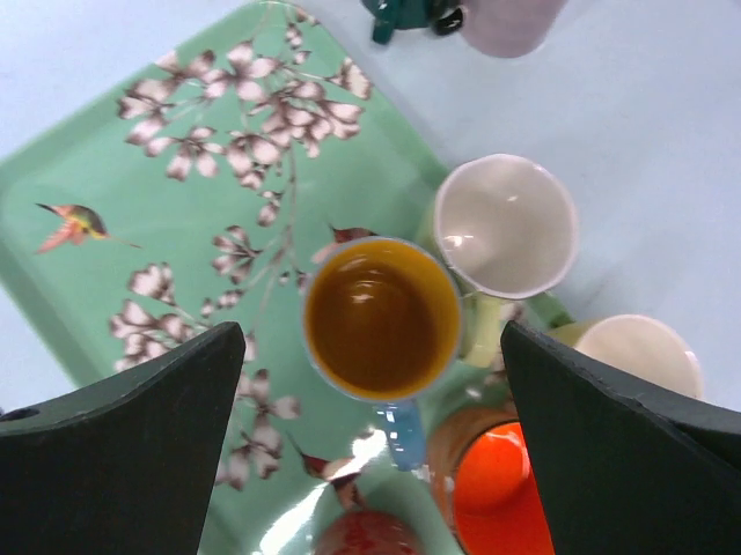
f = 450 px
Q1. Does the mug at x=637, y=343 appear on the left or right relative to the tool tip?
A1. right

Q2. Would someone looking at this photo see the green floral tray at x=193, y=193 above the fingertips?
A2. yes

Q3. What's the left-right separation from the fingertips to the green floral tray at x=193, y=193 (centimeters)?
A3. left 14.0 cm

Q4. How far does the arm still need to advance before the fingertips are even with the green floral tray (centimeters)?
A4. 19.1 cm

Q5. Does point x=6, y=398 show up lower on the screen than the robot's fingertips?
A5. yes

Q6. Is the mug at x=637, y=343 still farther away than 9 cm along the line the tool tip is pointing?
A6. no

